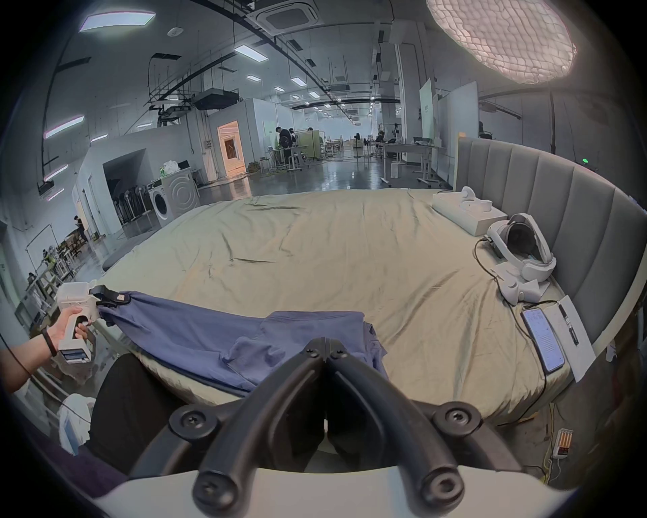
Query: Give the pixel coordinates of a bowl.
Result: Bowl not found.
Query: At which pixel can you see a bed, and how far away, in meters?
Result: (315, 252), 0.54 metres
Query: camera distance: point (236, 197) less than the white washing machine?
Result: No.
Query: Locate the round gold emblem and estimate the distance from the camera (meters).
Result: Not in view.
